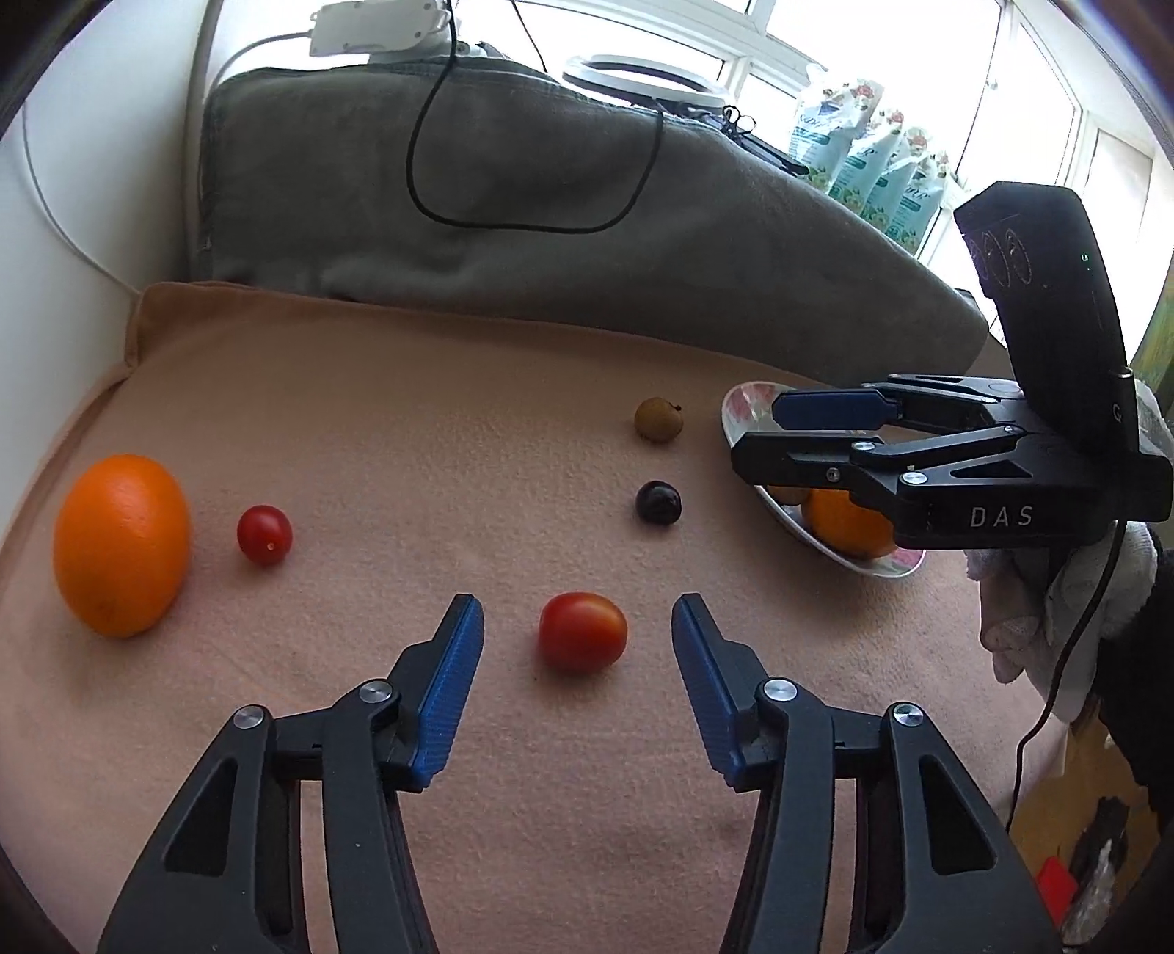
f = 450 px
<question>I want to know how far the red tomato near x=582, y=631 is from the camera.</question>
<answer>The scene depth at the red tomato near x=582, y=631 is 151 millimeters.</answer>
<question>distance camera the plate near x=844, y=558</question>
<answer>The photo places the plate near x=844, y=558 at a depth of 219 millimeters.</answer>
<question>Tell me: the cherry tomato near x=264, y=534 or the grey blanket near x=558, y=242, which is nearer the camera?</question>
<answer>Looking at the cherry tomato near x=264, y=534 and the grey blanket near x=558, y=242, the camera sits closer to the cherry tomato.</answer>
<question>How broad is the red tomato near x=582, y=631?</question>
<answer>Width-wise, the red tomato near x=582, y=631 comes in at 32 millimeters.</answer>
